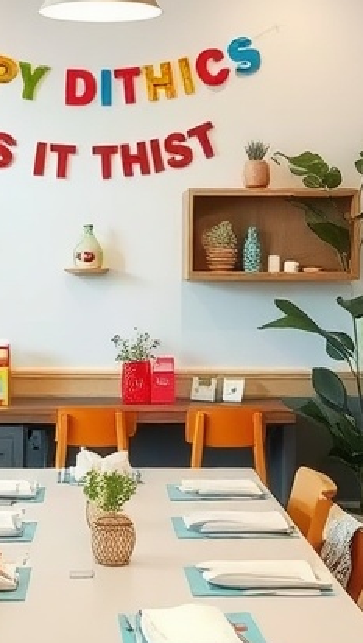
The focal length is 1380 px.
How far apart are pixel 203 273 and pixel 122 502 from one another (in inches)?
118

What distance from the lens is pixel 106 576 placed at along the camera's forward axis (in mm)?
2705

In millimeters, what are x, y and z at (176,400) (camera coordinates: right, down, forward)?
(-20, 328, 5674)

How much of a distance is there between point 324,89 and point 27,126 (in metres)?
1.27

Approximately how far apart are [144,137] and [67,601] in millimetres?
3604

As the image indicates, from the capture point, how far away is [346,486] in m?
5.99

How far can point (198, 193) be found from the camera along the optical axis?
5.71 meters

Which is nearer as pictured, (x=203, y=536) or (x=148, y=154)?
(x=203, y=536)

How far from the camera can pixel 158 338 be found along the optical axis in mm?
5881

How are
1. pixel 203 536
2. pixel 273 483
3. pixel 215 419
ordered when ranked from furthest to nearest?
pixel 273 483 → pixel 215 419 → pixel 203 536

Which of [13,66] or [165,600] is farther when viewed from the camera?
[13,66]

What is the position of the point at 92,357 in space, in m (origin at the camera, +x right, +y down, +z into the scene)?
(-0.38, 0.15, 5.87)

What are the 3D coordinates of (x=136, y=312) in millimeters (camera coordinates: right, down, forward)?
(-193, -39, 5880)

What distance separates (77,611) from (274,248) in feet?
11.9

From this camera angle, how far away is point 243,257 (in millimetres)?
5807

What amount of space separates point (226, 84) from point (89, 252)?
0.92 metres

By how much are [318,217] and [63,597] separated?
10.9 ft

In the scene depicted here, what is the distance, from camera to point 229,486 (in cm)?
374

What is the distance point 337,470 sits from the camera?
5.94 m

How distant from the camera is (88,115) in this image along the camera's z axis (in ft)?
19.2

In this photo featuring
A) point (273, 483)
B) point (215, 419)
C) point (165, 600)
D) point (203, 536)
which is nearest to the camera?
point (165, 600)

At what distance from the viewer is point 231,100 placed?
5.87 m

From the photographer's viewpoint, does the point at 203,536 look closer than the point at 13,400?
Yes
